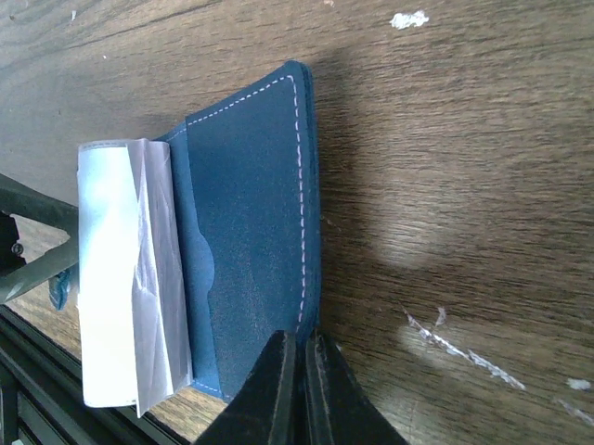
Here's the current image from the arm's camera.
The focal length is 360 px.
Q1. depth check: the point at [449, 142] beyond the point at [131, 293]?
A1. No.

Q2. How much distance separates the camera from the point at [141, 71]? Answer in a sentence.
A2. Along the camera's viewing axis, the point at [141, 71] is 0.16 m out.

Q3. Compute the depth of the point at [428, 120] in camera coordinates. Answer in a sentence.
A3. The distance from the camera to the point at [428, 120] is 0.09 m.

